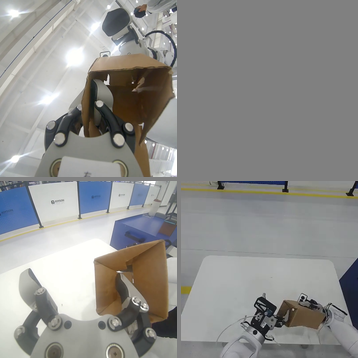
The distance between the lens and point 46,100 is 3.82 m.
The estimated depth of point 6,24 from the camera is 2.66 m.
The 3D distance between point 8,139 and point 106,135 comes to 5.19 m.
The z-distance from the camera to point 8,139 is 3.23 m.
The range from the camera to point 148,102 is 0.13 m.
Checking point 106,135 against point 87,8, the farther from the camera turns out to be point 87,8.
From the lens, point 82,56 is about 4.18 m away.
